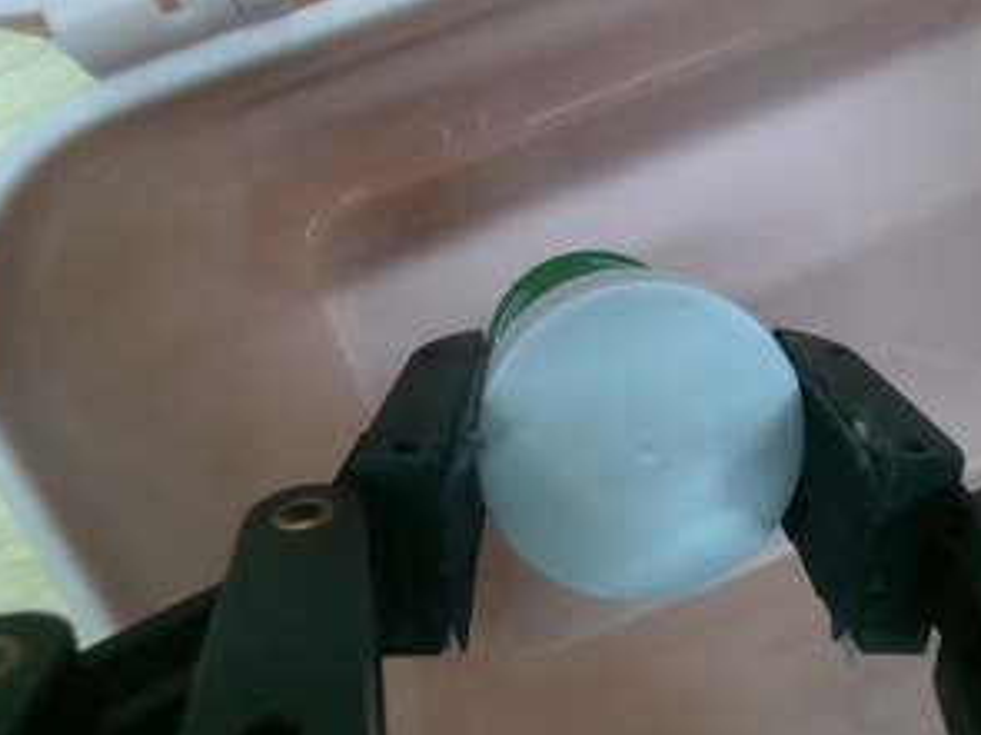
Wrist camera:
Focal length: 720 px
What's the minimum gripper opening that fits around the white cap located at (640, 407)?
3.9 centimetres, roughly.
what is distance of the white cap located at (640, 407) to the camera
Around 8.5 centimetres.
